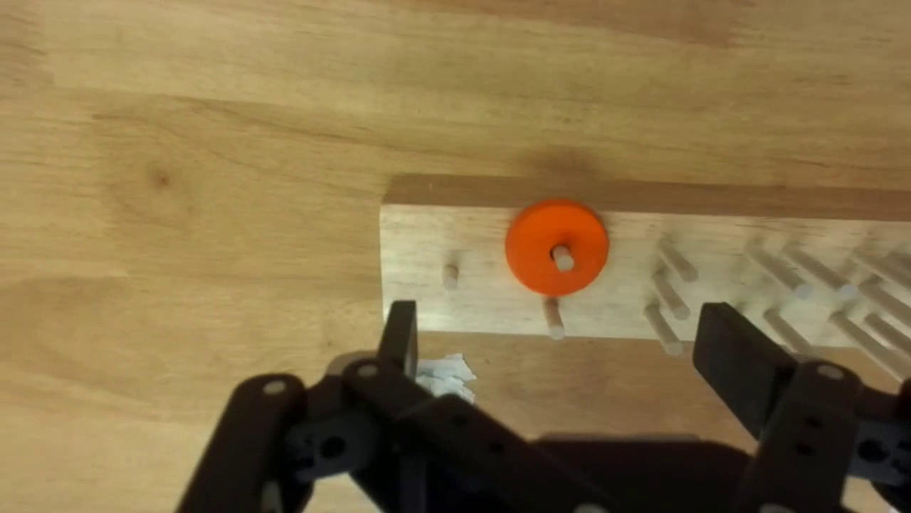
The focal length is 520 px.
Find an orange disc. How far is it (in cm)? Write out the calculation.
Pixel: (537, 245)
Endpoints: (512, 269), (601, 224)
Span in pixels = √((601 - 512)² + (269 - 224)²) = 100 px
Physical span ≈ 3.5 cm
Distance = focal length · physical span / span in pixels = 520 · 3.5 / 100 = 18.2 cm
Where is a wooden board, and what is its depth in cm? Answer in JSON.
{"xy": [491, 292], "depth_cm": 20.8}
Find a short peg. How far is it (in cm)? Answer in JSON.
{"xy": [450, 277], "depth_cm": 20.1}
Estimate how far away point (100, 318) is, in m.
0.230
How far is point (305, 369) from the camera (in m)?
0.239
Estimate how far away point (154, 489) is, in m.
0.270
